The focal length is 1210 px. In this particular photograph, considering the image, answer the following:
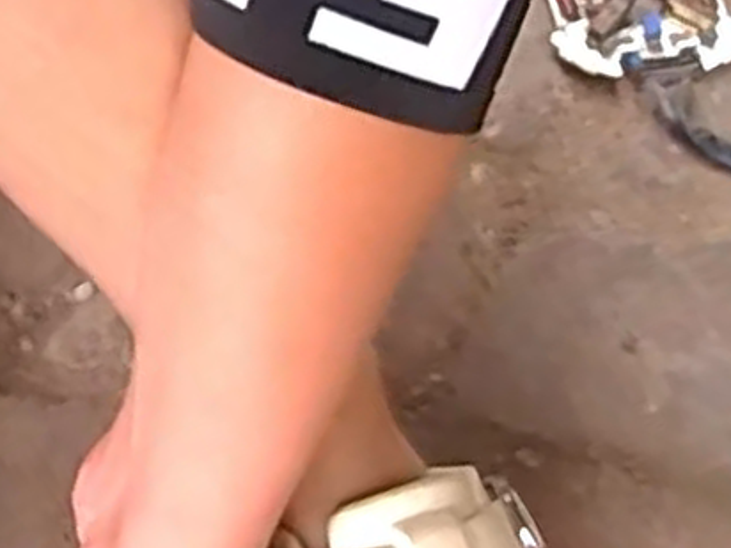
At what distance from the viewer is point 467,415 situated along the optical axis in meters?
0.499

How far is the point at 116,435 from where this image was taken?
0.289 metres

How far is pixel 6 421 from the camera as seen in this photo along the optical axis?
47.2 centimetres

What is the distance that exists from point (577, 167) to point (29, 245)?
0.801ft

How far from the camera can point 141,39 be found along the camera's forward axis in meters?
0.249

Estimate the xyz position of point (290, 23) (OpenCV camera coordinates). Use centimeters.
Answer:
(-1.5, -4.9, 23.3)

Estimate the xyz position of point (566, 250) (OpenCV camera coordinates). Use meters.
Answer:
(0.085, -0.010, 0.524)

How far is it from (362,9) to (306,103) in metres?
0.021

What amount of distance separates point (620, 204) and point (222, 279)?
1.050ft

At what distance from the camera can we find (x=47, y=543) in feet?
1.475

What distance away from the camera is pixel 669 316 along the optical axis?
1.684 feet

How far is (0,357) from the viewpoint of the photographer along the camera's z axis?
1.613ft

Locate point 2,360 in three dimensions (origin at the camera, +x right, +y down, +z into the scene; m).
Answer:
(-0.150, 0.036, 0.491)

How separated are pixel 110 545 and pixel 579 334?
27.1 centimetres

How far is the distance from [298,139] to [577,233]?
30.7cm

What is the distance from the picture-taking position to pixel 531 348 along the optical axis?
50.3 cm

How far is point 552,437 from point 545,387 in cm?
2.0

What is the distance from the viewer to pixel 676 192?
541 mm
